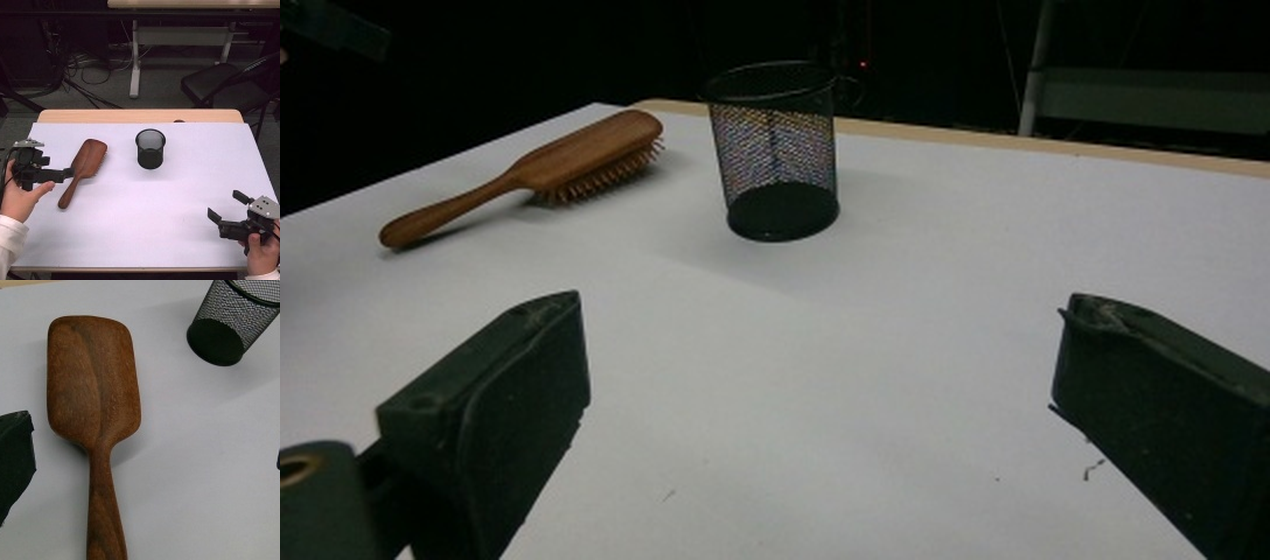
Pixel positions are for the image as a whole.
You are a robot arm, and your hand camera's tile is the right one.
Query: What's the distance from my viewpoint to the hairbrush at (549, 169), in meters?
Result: Looks like 0.411 m.
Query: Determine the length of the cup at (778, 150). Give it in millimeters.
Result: Looks like 125 mm.
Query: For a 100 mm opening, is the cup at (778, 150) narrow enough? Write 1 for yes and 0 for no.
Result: 1
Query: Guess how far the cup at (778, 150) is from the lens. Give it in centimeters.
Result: Roughly 30.8 cm from the viewpoint.
